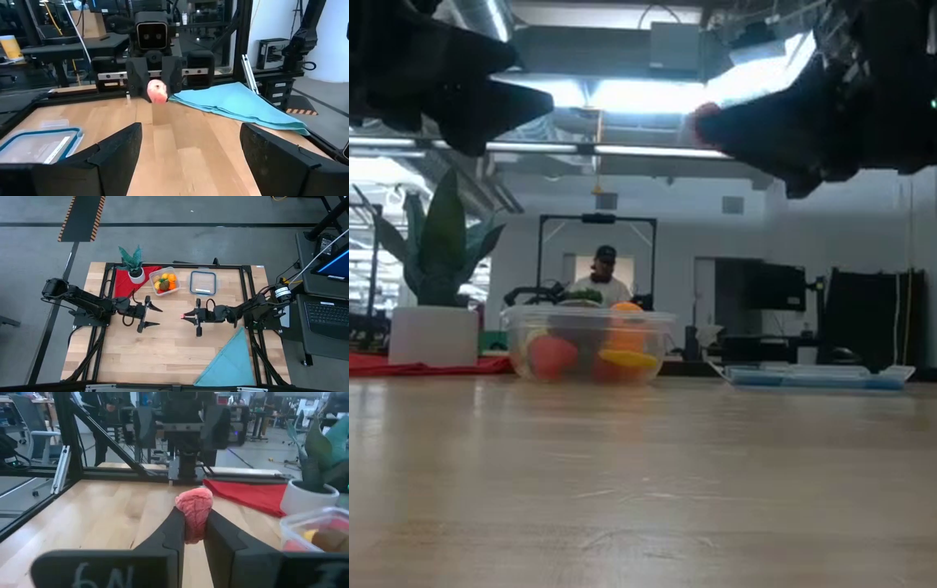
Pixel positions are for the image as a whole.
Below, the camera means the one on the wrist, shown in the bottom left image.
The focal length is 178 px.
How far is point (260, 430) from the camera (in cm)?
483.8
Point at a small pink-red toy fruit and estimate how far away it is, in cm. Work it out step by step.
Pixel: (194, 513)
Edge pixels: (191, 489), (203, 537)
Span in the image = sqrt((203 - 191)^2 + (537 - 489)^2) = 49 px
Physical span ≈ 2.8 cm
Distance from the camera = focal length * physical span / span in the image = 178 * 2.8 / 49 = 10.2 cm
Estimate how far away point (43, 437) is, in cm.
186.0
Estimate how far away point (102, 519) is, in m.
0.39
